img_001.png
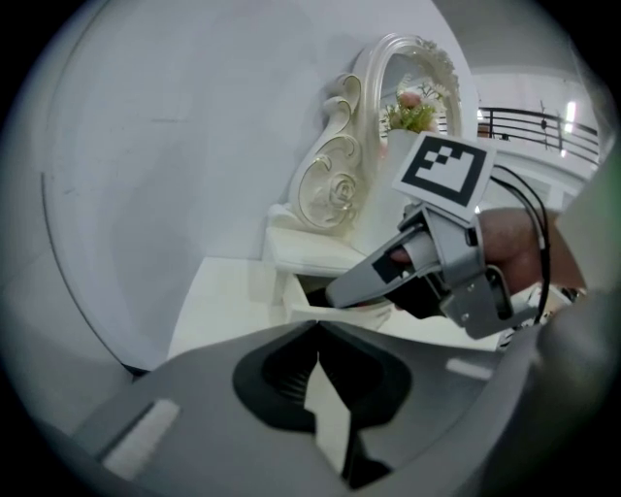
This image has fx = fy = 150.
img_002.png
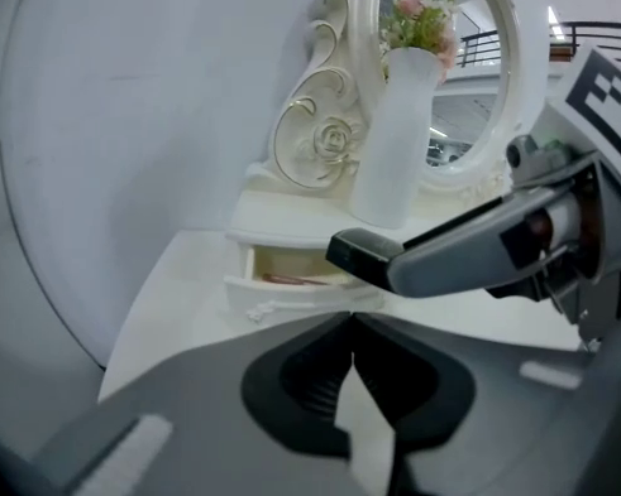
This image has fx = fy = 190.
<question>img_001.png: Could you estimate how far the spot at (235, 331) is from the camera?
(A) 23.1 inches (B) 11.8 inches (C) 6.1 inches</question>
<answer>C</answer>
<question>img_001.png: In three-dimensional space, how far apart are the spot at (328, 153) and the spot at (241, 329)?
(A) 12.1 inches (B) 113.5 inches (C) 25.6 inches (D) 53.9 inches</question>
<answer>A</answer>
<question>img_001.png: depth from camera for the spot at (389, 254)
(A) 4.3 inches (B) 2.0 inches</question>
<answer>A</answer>
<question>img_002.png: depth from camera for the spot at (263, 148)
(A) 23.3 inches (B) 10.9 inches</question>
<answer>B</answer>
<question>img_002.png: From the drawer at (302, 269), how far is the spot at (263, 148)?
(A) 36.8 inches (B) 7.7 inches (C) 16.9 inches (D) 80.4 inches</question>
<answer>B</answer>
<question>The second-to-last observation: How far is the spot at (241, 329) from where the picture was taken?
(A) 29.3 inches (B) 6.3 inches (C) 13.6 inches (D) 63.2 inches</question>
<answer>B</answer>
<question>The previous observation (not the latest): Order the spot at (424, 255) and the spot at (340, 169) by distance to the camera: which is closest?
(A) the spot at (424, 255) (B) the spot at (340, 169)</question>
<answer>A</answer>
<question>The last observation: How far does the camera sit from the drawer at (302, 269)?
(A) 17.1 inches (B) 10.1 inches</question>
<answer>B</answer>
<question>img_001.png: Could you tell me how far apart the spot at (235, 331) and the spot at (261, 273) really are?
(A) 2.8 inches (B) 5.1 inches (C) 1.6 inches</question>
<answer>B</answer>
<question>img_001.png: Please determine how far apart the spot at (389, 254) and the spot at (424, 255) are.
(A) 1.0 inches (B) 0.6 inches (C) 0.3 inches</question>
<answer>A</answer>
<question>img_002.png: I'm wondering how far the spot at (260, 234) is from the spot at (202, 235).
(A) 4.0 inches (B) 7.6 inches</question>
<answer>B</answer>
